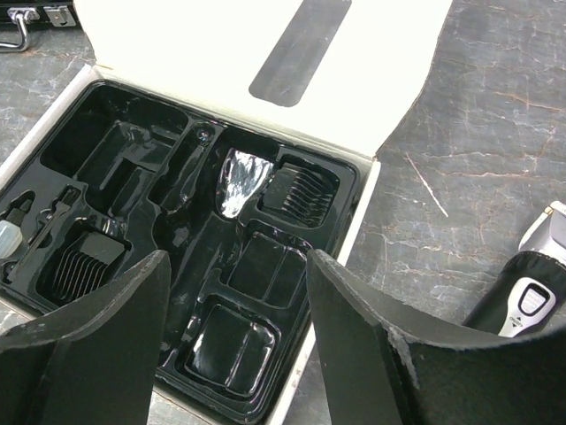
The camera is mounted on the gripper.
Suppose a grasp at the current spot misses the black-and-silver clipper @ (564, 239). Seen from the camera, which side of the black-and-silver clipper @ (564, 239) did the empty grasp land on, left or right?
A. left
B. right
A

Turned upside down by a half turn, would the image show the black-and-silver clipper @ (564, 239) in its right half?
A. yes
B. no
B

